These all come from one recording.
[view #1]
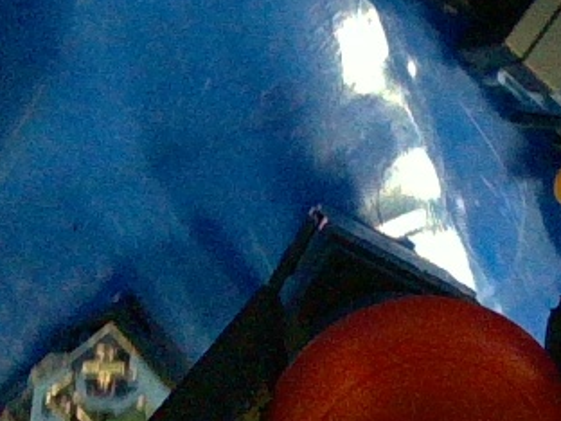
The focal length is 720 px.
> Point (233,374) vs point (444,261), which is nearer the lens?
Point (233,374).
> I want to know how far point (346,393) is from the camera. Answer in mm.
76 mm.
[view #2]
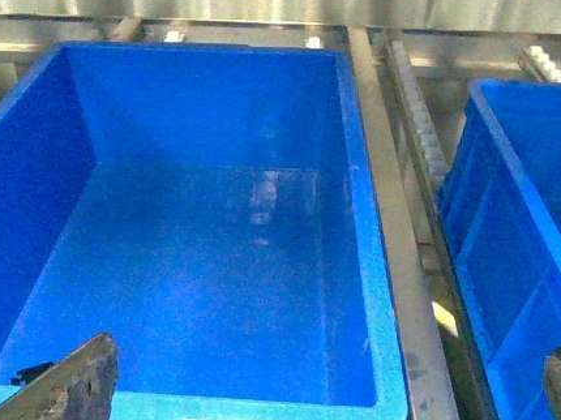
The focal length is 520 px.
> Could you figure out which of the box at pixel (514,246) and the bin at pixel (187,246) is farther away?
The bin.
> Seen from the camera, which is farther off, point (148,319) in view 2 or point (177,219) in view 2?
Point (177,219) in view 2.
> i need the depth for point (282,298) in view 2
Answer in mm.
554 mm.
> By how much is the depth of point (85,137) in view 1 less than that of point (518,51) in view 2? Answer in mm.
858 mm.
